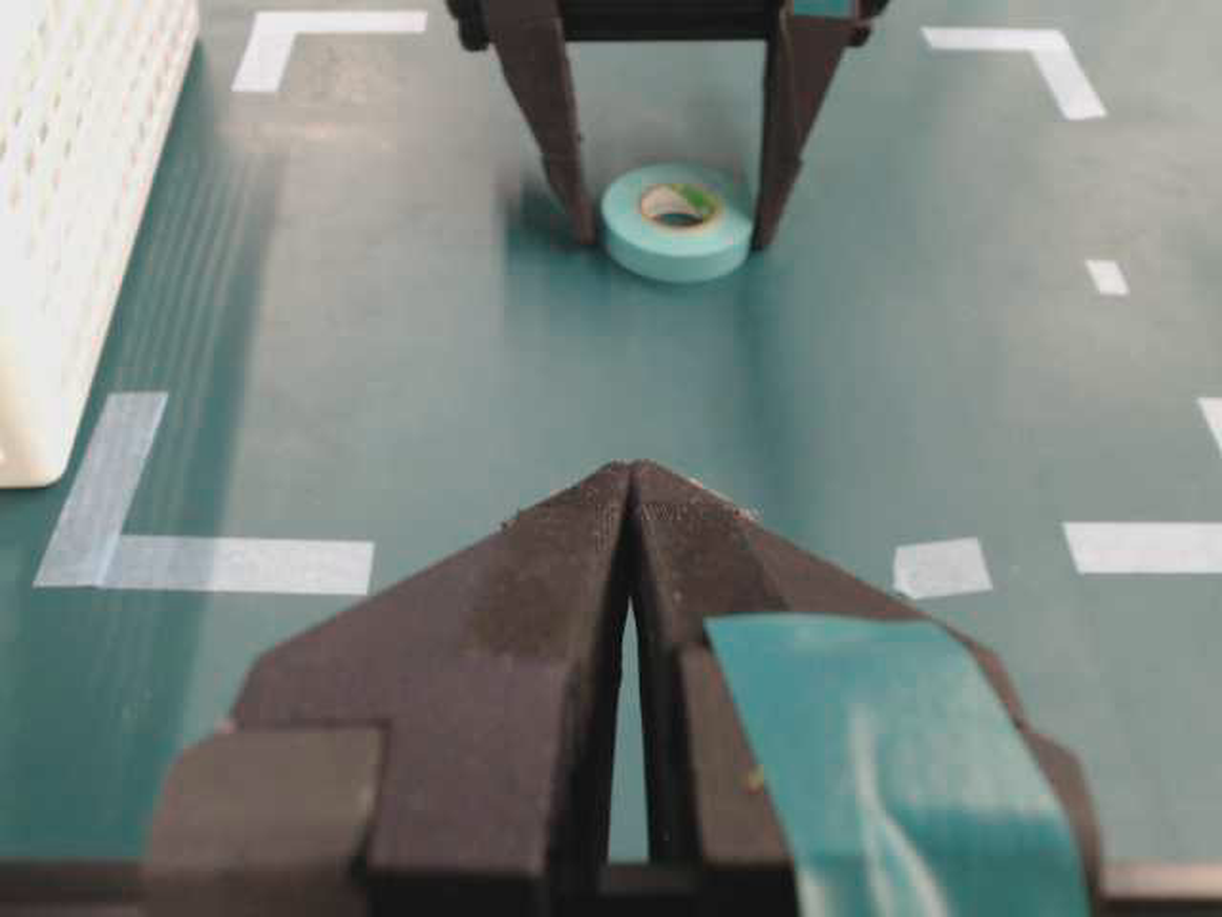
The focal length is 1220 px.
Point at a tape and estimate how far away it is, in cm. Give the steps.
Location: (676, 220)
Opposite edges: (604, 223), (751, 223)
Size in pixels = 751 - 604 = 147 px
Physical size: about 5.0 cm
Distance from the camera = focal length * physical size / size in pixels = 1220 * 5.0 / 147 = 41.5 cm
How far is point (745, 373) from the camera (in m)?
0.377
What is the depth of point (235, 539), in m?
0.325
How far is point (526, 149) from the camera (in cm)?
45.3
